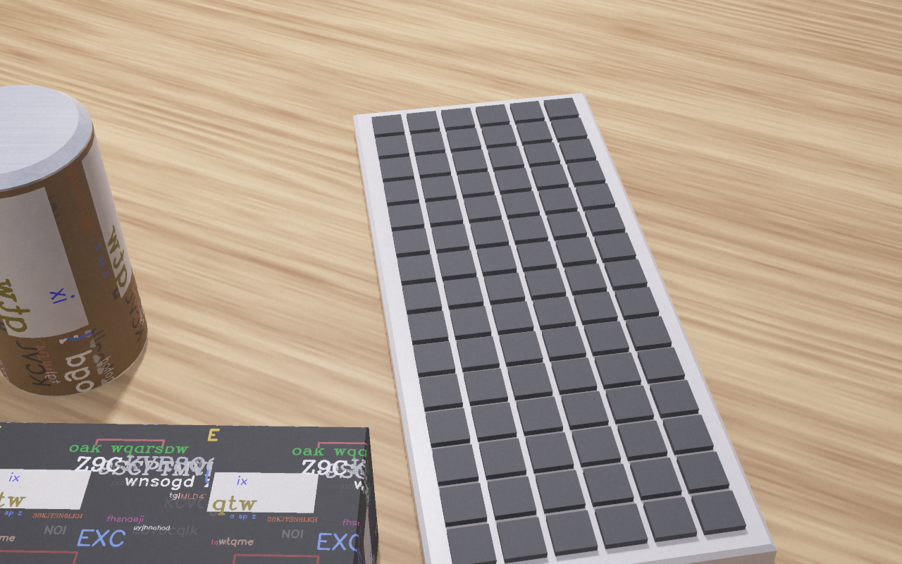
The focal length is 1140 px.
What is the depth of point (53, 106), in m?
0.445
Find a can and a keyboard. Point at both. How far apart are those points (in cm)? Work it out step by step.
Can: pixel (60, 252), depth: about 44.3 cm
Keyboard: pixel (541, 349), depth: about 49.8 cm
Gap across the image: about 19.5 cm
Depth gap = 49.8 - 44.3 = 5.5 cm
Straight-line distance = sqrt(gap across the image^2 + depth gap^2) = sqrt(19.5^2 + 5.5^2) = 20.3 cm
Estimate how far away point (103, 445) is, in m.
0.392
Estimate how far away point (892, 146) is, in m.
0.623
